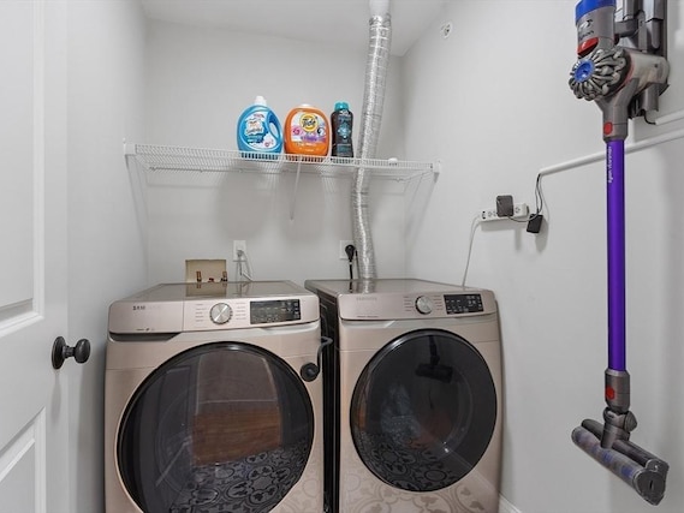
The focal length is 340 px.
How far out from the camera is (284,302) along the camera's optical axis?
1.23m

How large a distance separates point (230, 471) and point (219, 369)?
366mm

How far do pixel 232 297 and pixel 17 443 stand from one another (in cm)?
67

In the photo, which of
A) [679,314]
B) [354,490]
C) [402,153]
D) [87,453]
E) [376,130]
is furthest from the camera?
[402,153]

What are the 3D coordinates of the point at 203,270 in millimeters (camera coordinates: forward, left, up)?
(1662, 691, -72)

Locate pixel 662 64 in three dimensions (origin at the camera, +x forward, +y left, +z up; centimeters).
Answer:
(87, -78, 47)

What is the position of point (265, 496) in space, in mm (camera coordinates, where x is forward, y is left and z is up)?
(1195, 275, -852)

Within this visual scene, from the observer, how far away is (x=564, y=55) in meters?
1.15

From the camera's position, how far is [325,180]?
2.14 meters

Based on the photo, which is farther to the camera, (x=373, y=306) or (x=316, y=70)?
(x=316, y=70)

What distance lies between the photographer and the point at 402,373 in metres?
1.31

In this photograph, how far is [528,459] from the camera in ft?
4.27

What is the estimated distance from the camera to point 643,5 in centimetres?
91

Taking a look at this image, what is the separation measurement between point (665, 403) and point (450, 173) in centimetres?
121

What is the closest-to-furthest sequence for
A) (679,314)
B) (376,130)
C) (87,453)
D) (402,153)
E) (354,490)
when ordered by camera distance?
(679,314) → (87,453) → (354,490) → (376,130) → (402,153)

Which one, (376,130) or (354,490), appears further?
(376,130)

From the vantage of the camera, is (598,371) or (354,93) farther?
(354,93)

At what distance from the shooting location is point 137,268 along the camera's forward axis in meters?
1.61

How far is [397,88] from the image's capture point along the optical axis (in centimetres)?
230

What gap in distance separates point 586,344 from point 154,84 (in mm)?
2303

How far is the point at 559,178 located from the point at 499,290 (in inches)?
19.3

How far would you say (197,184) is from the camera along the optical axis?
1906 millimetres

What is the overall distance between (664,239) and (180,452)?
153 centimetres
